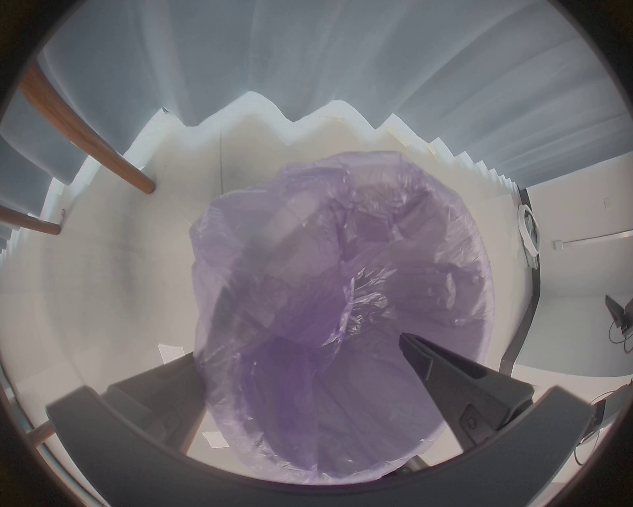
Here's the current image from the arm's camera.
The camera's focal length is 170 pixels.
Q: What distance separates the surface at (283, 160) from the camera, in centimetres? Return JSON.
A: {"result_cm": 33.5}
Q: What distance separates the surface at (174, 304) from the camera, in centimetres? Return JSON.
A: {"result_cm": 23.5}
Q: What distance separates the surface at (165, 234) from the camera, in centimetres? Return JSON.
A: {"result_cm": 24.3}
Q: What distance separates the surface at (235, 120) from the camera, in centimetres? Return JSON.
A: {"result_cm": 30.1}
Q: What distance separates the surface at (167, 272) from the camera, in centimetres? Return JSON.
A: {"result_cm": 23.7}
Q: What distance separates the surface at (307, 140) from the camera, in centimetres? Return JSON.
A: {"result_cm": 35.8}
